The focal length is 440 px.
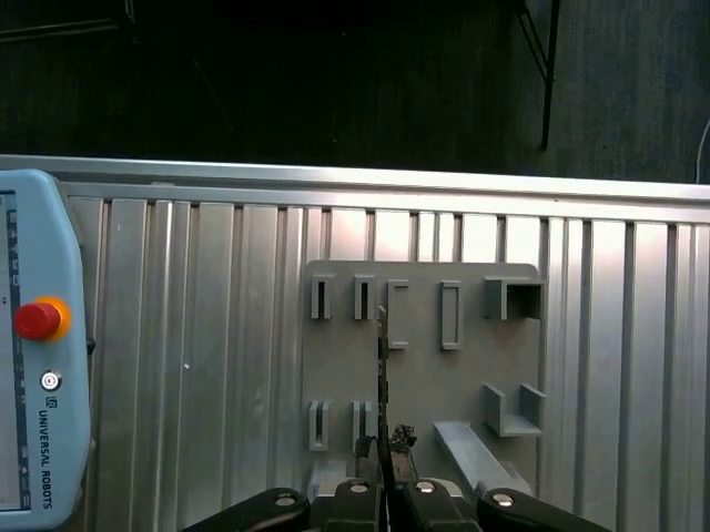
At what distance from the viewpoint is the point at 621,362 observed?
1.302ft

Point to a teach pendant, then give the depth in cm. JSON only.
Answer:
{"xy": [39, 331], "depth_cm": 33.3}

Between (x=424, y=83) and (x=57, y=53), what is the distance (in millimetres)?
1043

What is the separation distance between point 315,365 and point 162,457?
16.1 cm

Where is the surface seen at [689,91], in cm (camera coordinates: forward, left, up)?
(124.7, -96.4, 51.8)

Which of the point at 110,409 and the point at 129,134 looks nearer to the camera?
the point at 110,409

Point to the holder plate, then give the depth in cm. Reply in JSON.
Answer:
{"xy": [422, 377], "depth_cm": 38.7}

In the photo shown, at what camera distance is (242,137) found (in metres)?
1.217

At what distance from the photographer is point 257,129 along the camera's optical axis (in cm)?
121.8

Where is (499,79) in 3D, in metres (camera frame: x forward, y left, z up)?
(1.232, -0.413, 0.544)

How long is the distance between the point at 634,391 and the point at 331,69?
1118 millimetres

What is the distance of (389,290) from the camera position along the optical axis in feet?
1.242

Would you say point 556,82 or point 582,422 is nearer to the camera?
point 582,422

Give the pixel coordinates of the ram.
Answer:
(382, 365)

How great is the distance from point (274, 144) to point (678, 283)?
3.387 ft

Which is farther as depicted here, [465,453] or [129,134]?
[129,134]

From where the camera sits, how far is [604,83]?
1.242 m

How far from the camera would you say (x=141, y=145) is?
1.220 metres

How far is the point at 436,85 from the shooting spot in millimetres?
1228

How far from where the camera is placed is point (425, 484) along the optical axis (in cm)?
11.2
